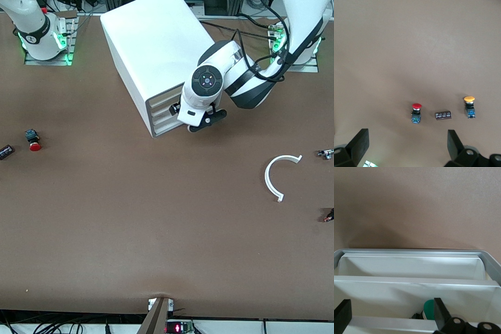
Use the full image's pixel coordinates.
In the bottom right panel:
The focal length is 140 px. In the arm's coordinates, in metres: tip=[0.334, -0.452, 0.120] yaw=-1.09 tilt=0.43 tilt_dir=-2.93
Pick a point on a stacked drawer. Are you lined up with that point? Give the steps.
Stacked drawer: at (408, 285)
Spot straight below the gripper: (397, 284)
Gap right in the picture ≈ 0.016 m
Gap up in the picture ≈ 0.000 m
Picture right, in the arm's axes = (cos(yaw), sin(yaw)) = (cos(-1.09), sin(-1.09)) = (0.462, -0.887)
Picture up, in the arm's axes = (-sin(yaw), cos(yaw)) = (0.887, 0.462)
Move = gap right * picture right + gap up * picture up = 0.016 * (0.462, -0.887) + 0.000 * (0.887, 0.462) = (0.007, -0.014) m
Target = tip + move = (0.334, -0.452) + (0.007, -0.014) = (0.341, -0.466) m
Distance to move = sqrt(0.007^2 + (-0.014)^2) = 0.016 m
Lined up (within 0.02 m)? 0.016 < 0.02, so yes
